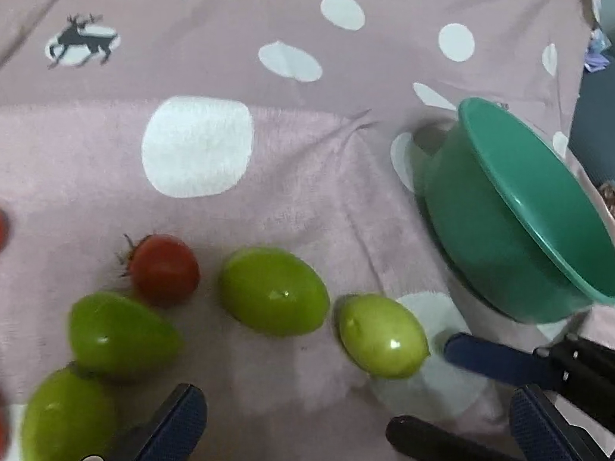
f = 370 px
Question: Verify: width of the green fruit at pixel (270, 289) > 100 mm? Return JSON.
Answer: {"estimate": false}

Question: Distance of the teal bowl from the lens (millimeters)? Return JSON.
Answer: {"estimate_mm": 198}

